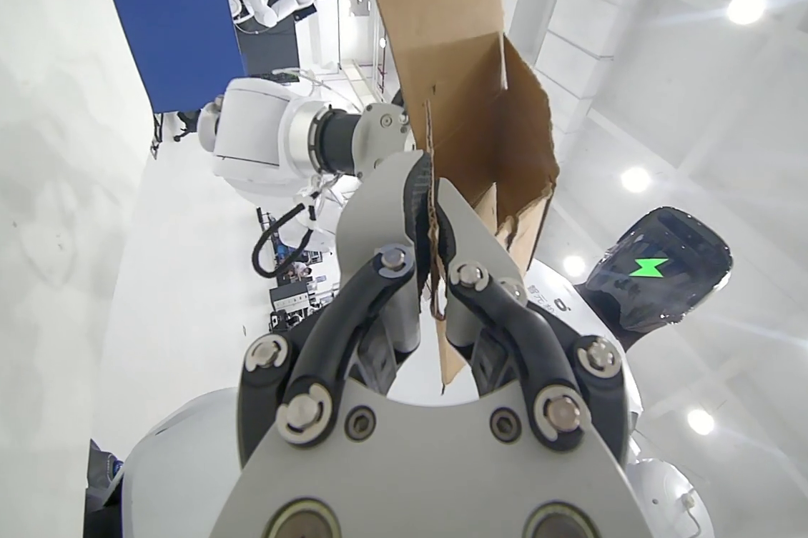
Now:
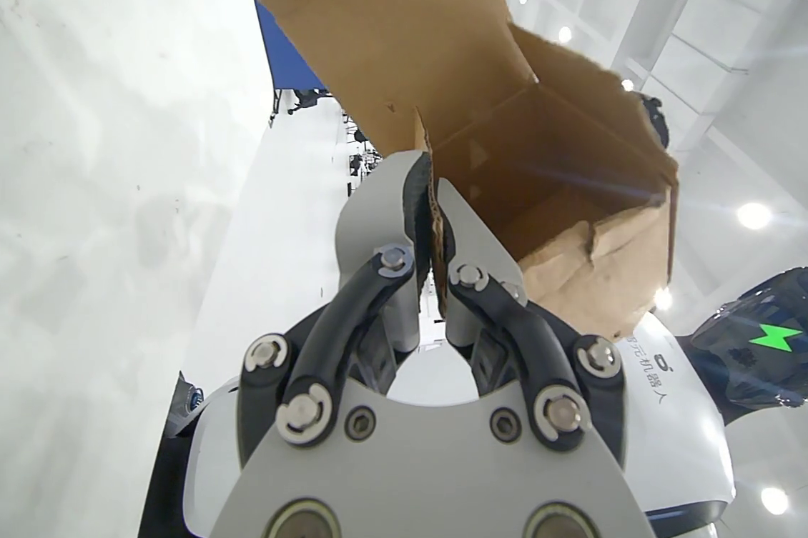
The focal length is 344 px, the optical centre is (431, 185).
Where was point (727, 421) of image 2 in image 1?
[626, 347]
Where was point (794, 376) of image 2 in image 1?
[670, 296]
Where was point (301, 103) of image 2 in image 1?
[188, 127]
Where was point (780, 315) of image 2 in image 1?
[650, 249]
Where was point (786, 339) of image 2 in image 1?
[657, 267]
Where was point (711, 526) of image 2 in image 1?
[630, 438]
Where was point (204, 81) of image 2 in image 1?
[72, 106]
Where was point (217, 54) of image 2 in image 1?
[83, 77]
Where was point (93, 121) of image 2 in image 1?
out of view
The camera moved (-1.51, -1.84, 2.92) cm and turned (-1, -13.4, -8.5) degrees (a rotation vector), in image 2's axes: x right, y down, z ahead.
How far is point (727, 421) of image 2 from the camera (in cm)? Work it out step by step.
Match in image 1: (626, 347)
Lens distortion: too large to triangulate
Depth ≈ 45.8 cm
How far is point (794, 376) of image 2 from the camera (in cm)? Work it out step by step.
Match in image 1: (670, 296)
Lens distortion: too large to triangulate
Depth ≈ 40.4 cm
